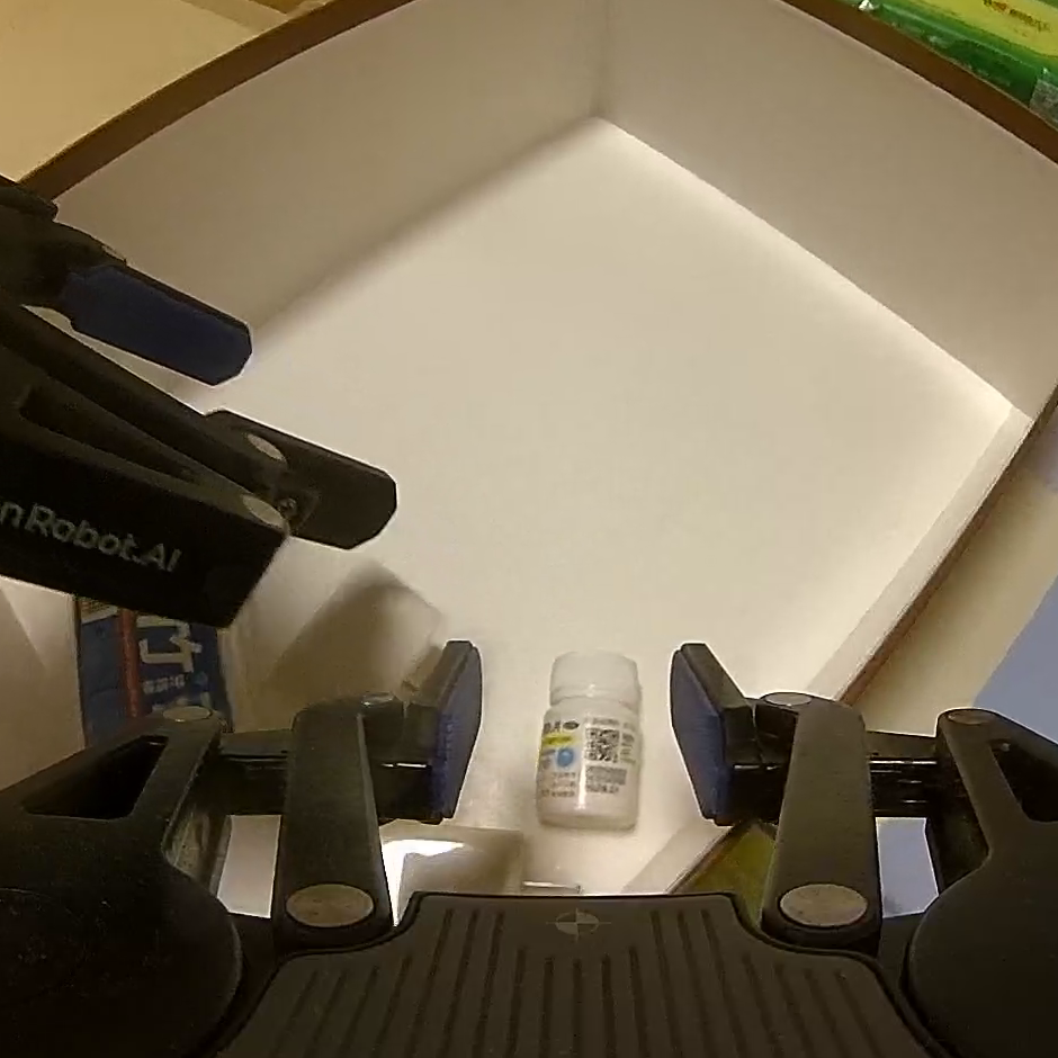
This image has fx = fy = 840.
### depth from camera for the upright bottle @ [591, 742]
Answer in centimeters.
Roughly 21.8 cm from the viewpoint.

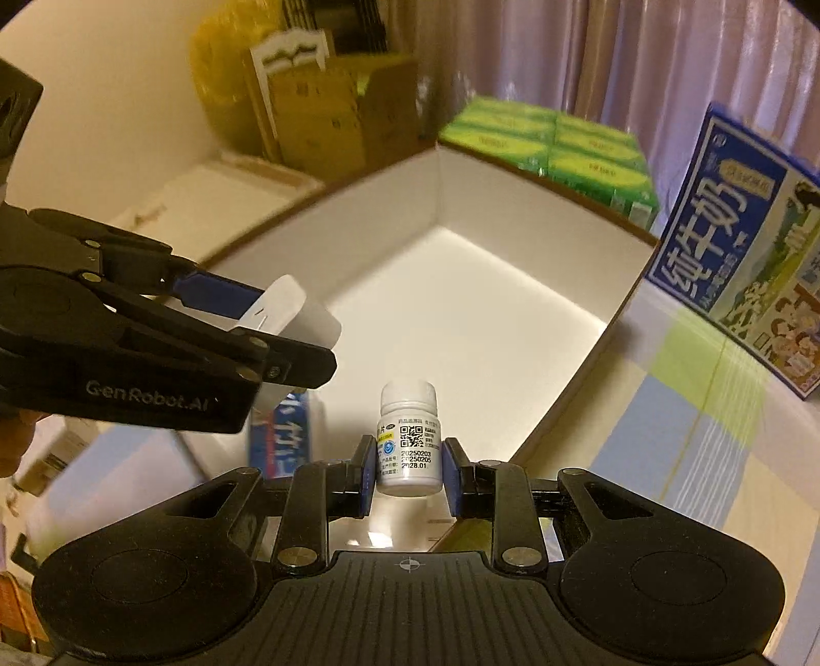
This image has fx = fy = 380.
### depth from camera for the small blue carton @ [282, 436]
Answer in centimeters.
Roughly 25.8 cm from the viewpoint.

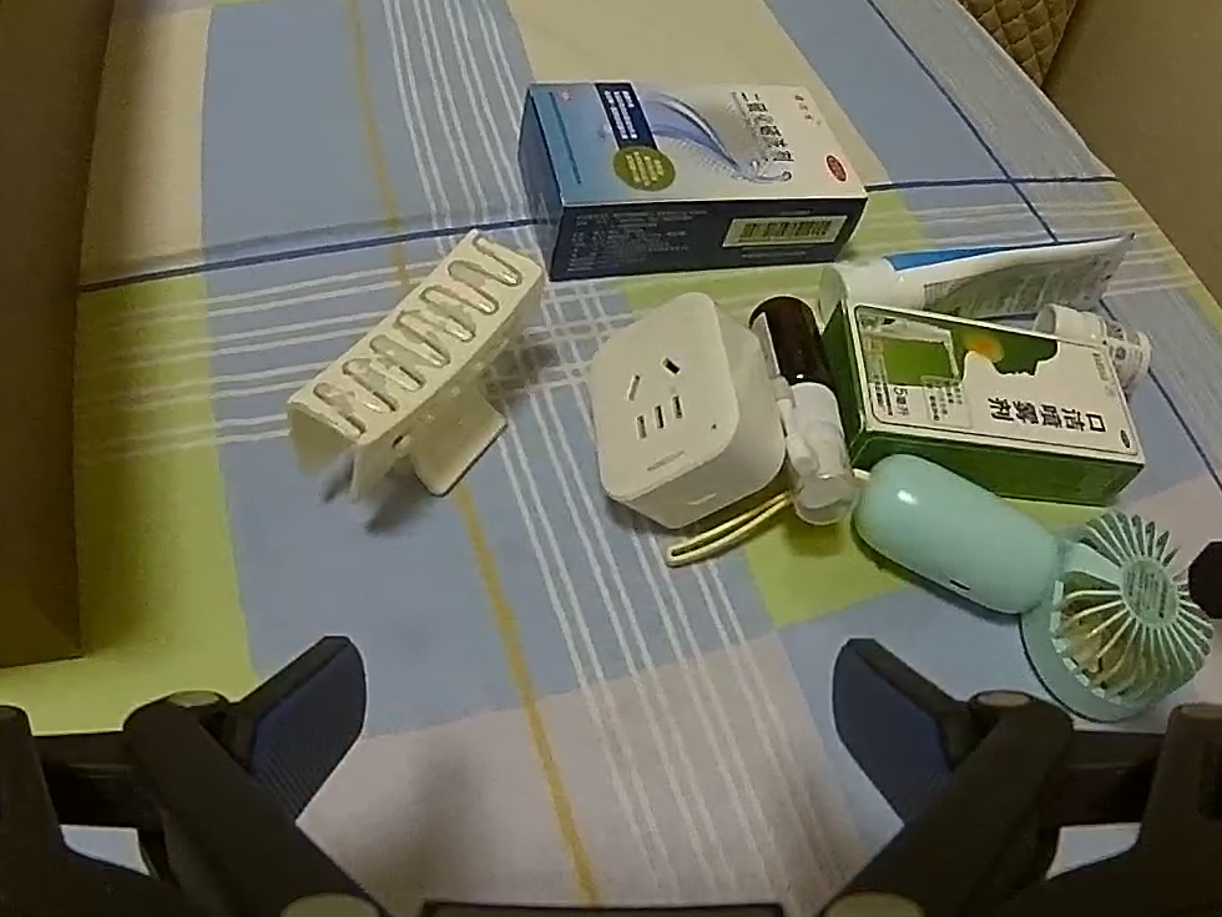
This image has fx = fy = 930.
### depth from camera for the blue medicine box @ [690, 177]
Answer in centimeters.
Roughly 31.8 cm from the viewpoint.

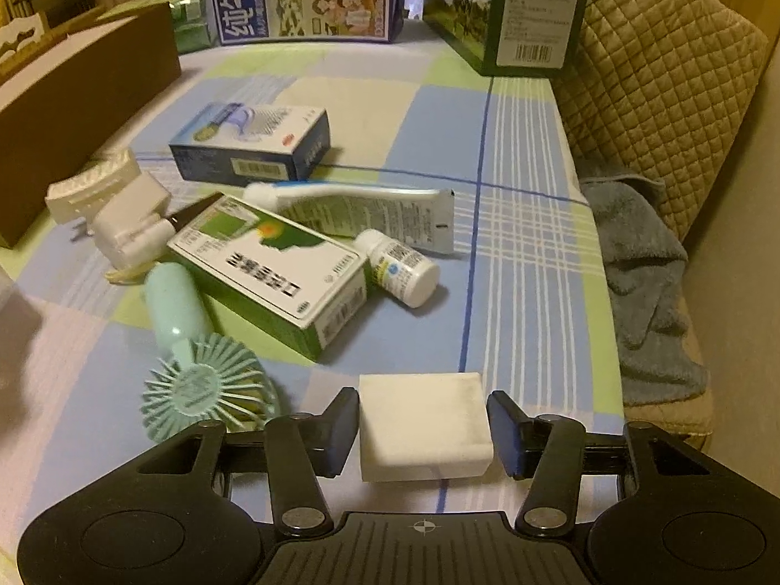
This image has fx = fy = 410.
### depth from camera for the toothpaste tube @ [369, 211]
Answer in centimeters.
Roughly 24.2 cm from the viewpoint.

